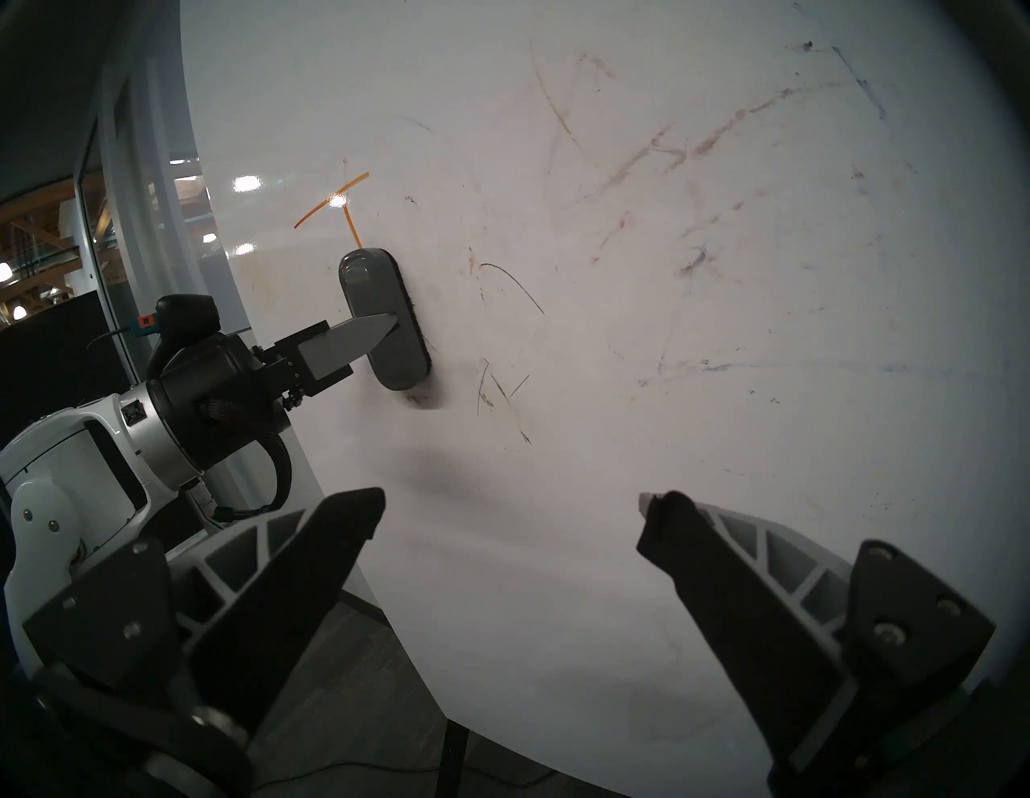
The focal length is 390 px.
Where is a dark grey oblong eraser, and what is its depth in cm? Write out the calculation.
Pixel: (370, 275)
Edge pixels: (360, 248), (409, 388)
Apparent size = sqrt((409 - 360)**2 + (388 - 248)**2) = 148 px
Actual size ~ 12.3 cm
Distance = focal length * actual size / apparent size = 390 * 12.3 / 148 = 32.4 cm
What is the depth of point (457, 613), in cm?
52.5
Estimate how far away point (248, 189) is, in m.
0.39
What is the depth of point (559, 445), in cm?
31.5
